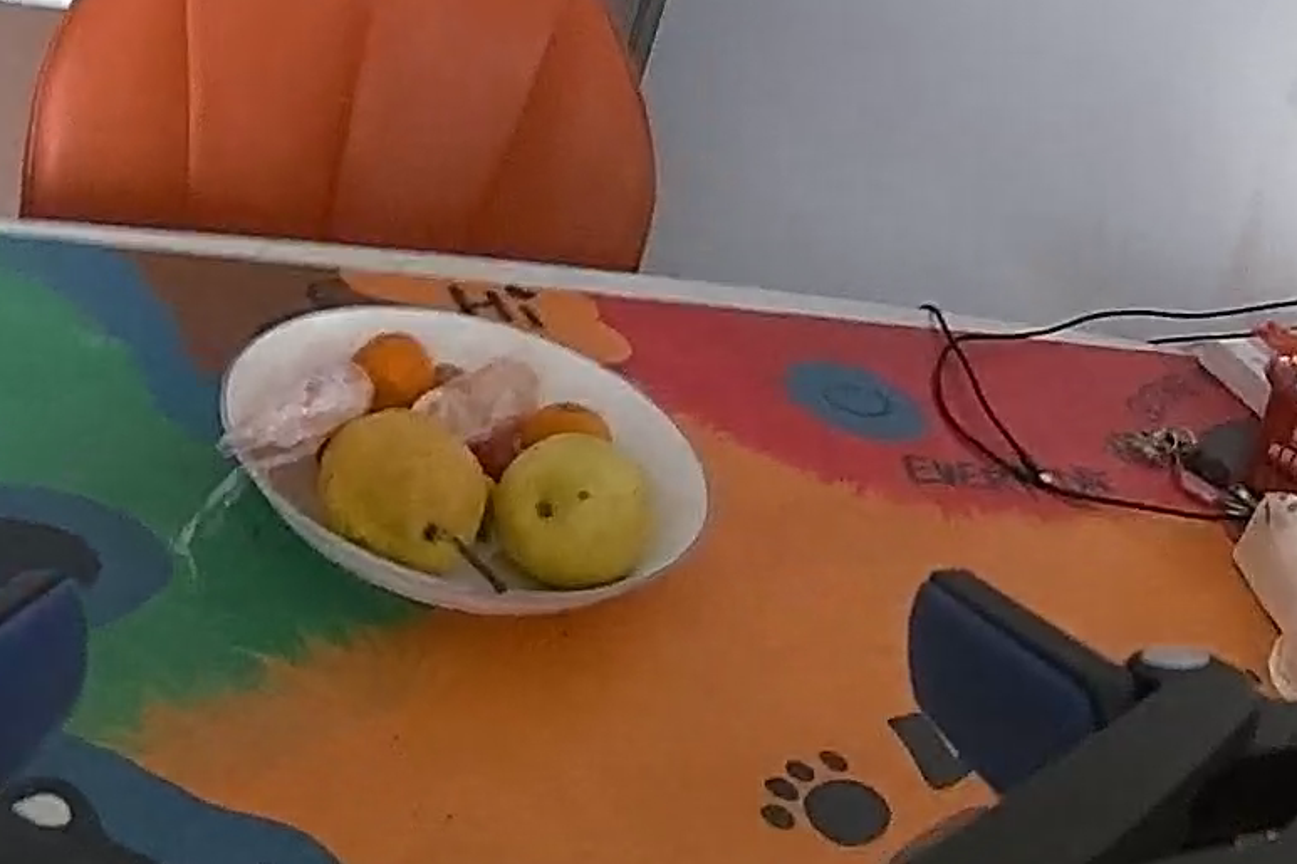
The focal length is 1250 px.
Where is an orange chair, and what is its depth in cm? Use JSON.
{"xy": [336, 72], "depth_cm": 94.8}
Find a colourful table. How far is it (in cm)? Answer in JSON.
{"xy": [604, 759], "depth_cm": 41.2}
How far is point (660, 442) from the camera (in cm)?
54.9
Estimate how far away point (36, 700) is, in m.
0.114
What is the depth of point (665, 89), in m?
2.203
